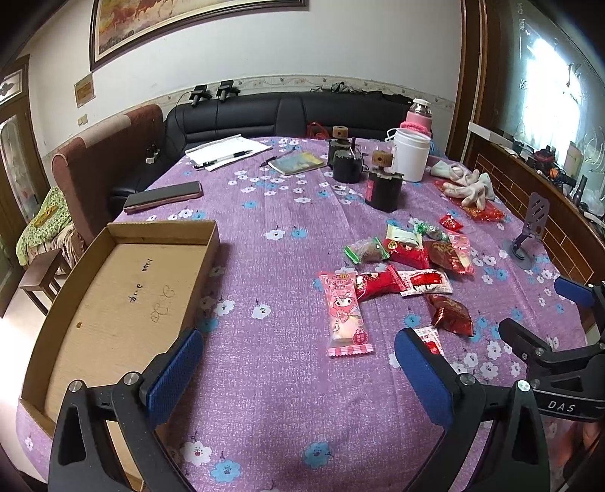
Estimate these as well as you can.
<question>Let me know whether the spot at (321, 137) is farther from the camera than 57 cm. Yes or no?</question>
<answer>yes</answer>
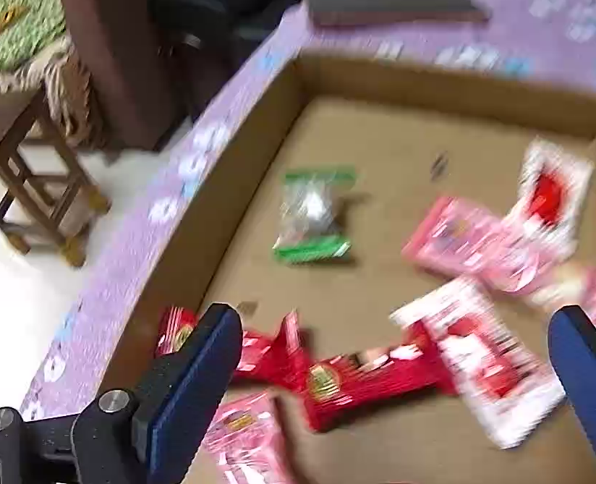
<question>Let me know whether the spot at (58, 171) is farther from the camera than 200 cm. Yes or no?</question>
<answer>no</answer>
